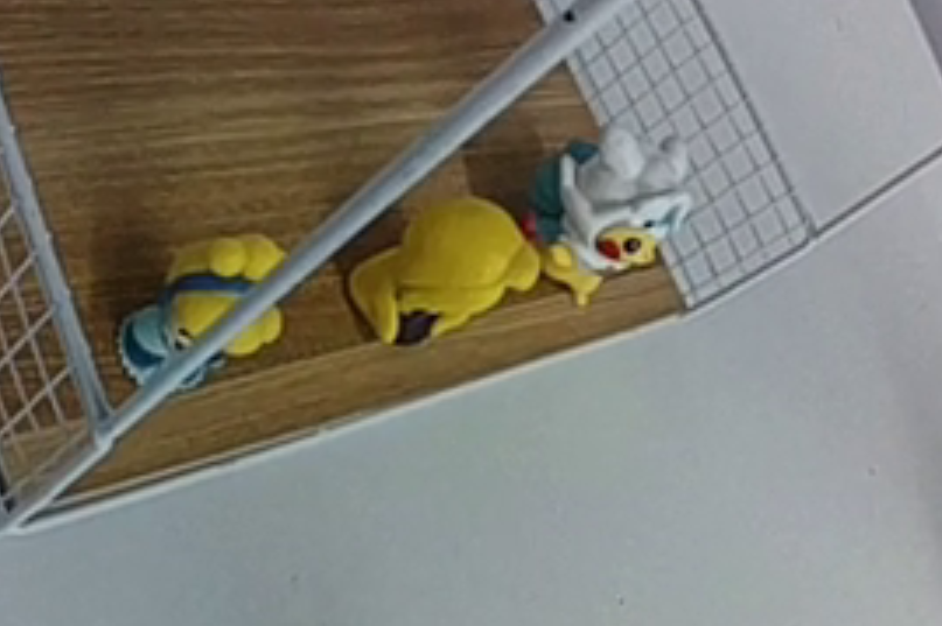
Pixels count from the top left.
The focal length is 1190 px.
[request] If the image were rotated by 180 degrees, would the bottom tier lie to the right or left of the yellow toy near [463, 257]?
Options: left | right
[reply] right
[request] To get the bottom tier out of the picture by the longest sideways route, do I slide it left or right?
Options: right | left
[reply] right
